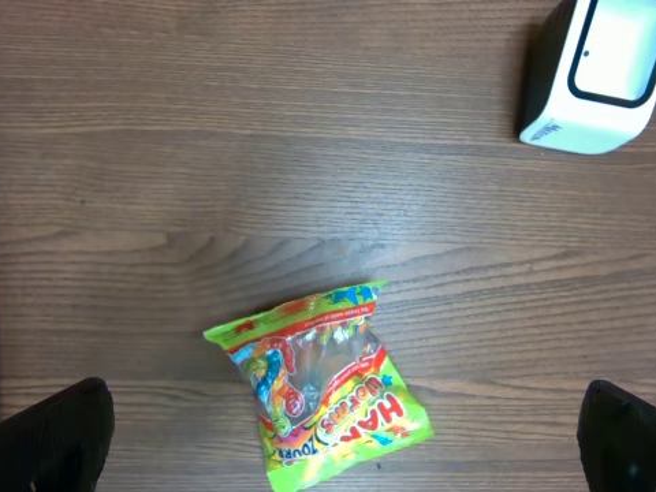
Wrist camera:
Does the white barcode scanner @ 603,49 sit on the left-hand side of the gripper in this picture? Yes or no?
no
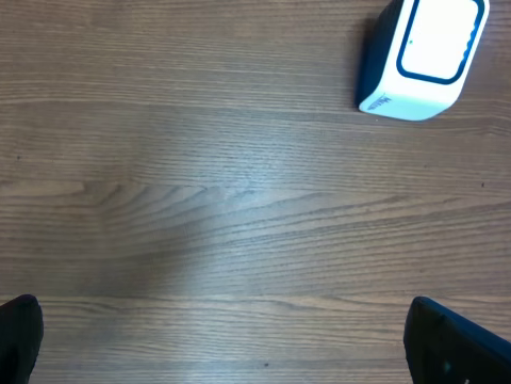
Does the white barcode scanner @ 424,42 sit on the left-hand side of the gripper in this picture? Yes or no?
no
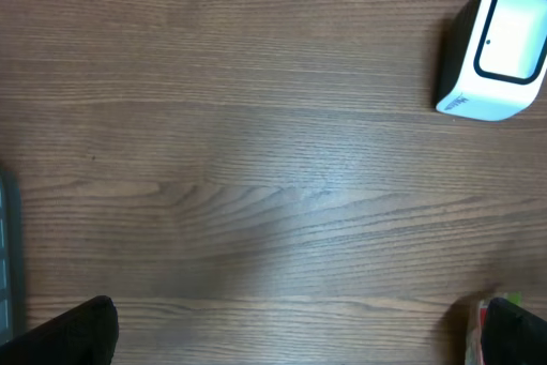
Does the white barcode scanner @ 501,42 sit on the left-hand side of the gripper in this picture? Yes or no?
no
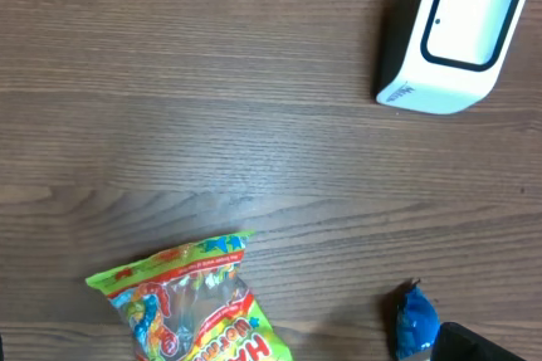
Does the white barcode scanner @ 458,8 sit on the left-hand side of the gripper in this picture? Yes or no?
no
